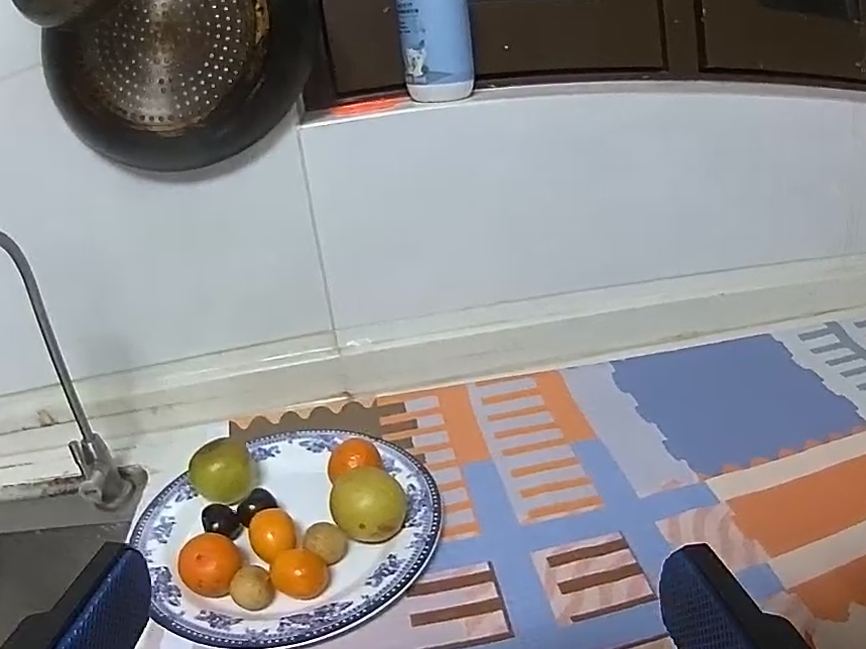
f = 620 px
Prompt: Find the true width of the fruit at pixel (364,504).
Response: Approximately 0.048 m.

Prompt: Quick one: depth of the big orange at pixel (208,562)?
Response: Approximately 0.354 m.

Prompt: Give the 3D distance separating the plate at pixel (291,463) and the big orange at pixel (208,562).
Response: Approximately 0.137 m.

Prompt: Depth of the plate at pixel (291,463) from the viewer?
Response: Approximately 0.479 m.

